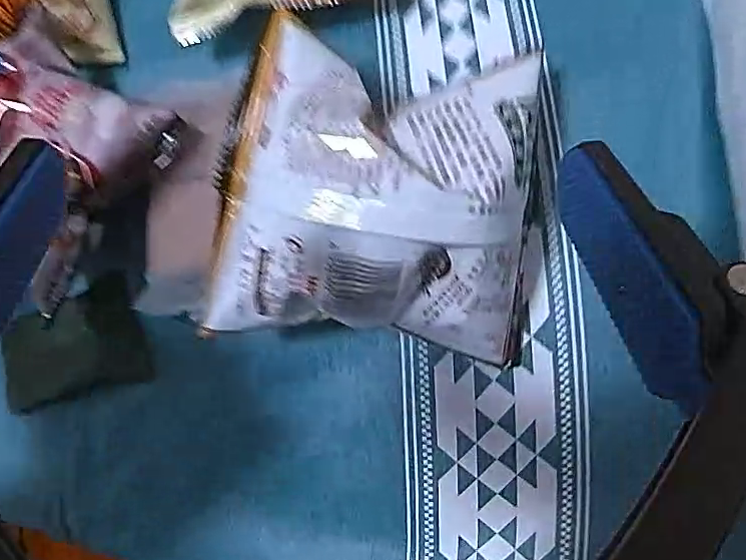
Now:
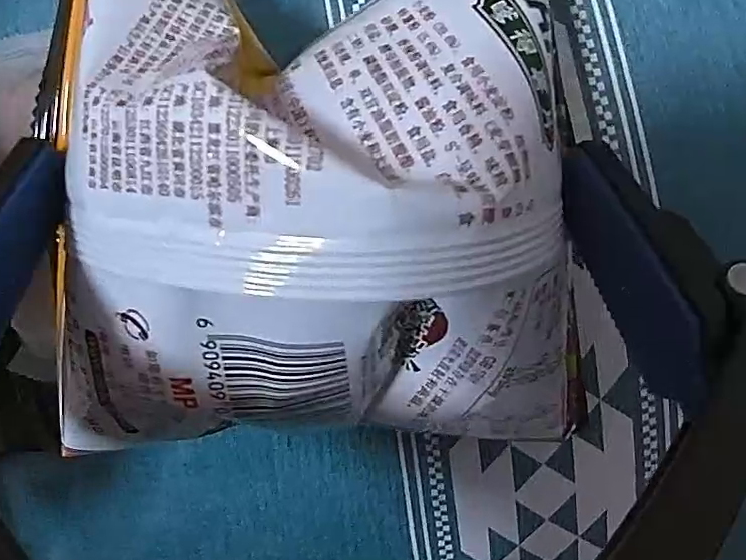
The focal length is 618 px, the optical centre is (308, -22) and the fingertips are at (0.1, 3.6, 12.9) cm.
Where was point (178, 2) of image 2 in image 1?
[339, 77]
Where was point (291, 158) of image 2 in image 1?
[398, 169]
